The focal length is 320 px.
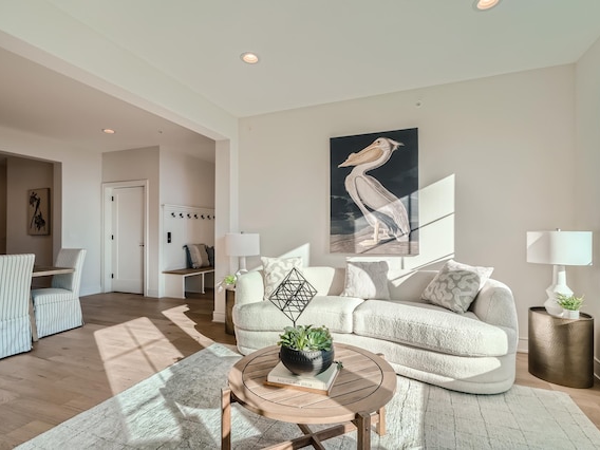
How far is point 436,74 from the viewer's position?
3.17 m

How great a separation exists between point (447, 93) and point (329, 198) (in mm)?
1725

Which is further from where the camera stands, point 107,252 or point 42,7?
point 107,252

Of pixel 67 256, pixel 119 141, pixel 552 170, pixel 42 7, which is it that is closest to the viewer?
pixel 42 7

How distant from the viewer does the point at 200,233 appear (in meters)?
6.88

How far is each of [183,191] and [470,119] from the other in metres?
5.20

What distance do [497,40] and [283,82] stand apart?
1993 millimetres

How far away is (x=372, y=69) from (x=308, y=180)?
57.2 inches

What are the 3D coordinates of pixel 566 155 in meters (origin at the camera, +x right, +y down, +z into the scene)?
(2.55, -0.66, 2.94)

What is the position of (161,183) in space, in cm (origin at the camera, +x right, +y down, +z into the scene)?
(-253, -76, 584)

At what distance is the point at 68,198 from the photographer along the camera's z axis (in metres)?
5.76

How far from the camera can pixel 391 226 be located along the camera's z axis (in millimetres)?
3518

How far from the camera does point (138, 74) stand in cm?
294

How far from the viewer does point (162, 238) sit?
5.85 metres

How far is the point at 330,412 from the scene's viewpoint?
135 centimetres

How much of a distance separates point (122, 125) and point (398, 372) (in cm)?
486

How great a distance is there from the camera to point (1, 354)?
9.96 feet

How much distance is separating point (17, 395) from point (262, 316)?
1.84 m

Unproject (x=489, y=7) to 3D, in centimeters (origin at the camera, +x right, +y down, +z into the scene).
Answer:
(135, -155, 221)

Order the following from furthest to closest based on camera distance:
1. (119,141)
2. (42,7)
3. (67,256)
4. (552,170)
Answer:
(119,141), (67,256), (552,170), (42,7)

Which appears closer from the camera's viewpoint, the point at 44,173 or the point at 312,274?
the point at 312,274

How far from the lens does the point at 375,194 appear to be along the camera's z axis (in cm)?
359
